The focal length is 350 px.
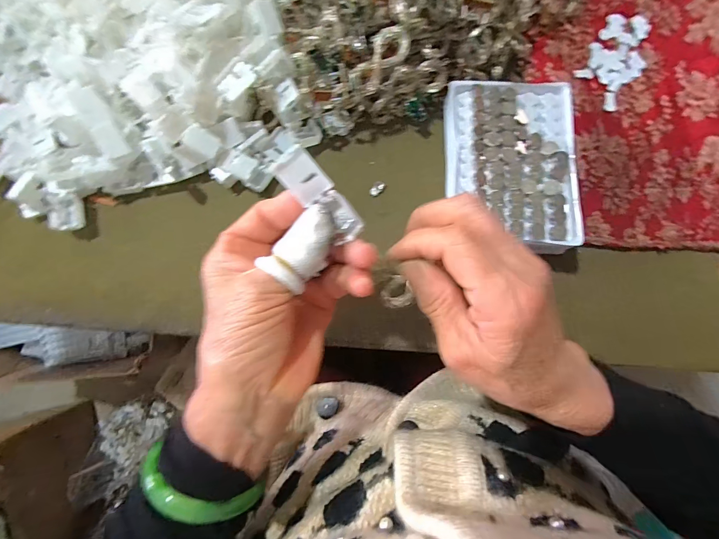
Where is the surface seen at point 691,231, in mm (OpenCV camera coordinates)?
(277, -32, 288)

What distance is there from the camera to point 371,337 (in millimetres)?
280

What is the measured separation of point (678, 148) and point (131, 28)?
0.439 metres

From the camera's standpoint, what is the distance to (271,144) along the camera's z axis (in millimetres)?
283

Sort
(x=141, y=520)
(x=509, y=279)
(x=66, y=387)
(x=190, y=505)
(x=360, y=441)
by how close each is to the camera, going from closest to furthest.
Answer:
1. (x=509, y=279)
2. (x=190, y=505)
3. (x=141, y=520)
4. (x=360, y=441)
5. (x=66, y=387)

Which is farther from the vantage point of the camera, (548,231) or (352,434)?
(352,434)

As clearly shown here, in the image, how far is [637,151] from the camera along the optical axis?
287mm

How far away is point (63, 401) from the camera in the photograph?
98.1cm

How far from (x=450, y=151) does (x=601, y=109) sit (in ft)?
0.464

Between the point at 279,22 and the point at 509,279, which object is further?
the point at 279,22

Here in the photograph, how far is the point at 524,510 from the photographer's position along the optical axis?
188 mm

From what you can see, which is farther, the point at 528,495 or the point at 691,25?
the point at 691,25

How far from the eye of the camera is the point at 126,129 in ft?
0.875

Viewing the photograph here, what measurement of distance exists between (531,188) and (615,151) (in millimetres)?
94

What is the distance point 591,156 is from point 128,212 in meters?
0.376

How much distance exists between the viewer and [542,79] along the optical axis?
293 mm

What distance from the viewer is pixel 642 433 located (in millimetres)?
248

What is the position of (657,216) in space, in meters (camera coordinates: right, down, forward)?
(0.245, -0.044, 0.285)

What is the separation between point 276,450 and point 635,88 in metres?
0.445

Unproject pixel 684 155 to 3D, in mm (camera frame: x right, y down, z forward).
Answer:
(271, -95, 288)

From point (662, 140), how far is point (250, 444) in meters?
0.385

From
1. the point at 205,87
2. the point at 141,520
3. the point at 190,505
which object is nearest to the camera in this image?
the point at 190,505

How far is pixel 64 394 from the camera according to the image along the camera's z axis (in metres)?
0.991
